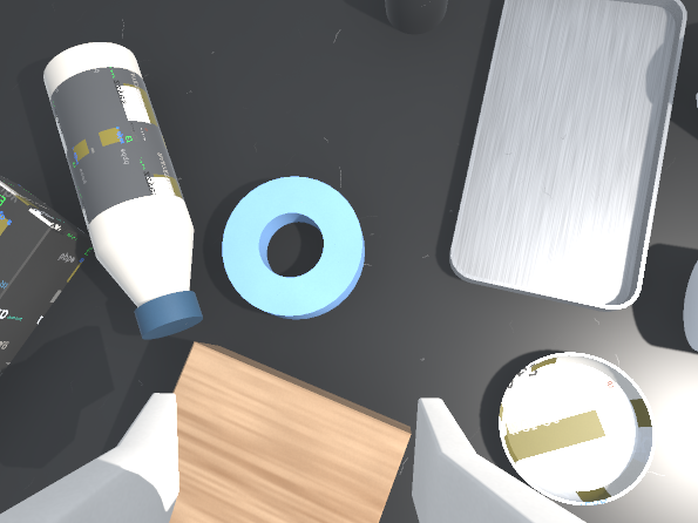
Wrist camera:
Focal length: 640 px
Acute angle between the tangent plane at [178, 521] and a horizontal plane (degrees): 0
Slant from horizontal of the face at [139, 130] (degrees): 51
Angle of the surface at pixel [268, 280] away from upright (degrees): 90
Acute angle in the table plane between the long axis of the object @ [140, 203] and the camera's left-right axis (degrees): 69
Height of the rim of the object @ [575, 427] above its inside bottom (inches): 0.4
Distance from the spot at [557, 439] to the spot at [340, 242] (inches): 5.2
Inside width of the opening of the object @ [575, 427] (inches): 2.4
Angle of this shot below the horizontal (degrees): 79
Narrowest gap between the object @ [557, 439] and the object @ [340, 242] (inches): 3.3
